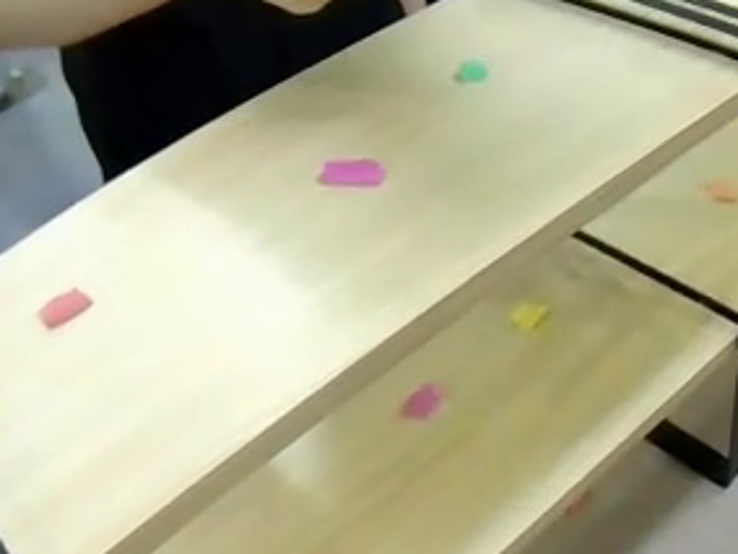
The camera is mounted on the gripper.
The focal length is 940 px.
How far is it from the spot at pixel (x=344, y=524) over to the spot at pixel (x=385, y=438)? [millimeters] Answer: 61 millimeters
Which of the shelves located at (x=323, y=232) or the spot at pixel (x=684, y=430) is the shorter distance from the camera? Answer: The shelves located at (x=323, y=232)
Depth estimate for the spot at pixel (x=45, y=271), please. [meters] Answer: 0.408 meters
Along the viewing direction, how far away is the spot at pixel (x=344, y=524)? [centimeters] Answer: 49.2 centimeters
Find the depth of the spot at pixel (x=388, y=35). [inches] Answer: 20.1 inches
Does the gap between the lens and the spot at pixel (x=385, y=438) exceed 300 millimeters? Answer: Yes
